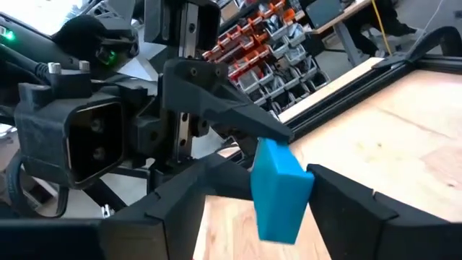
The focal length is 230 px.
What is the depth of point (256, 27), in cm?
191.1
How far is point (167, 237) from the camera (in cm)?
6.1
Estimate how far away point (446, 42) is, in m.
0.434
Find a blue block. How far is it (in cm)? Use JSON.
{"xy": [281, 183], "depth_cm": 9.0}
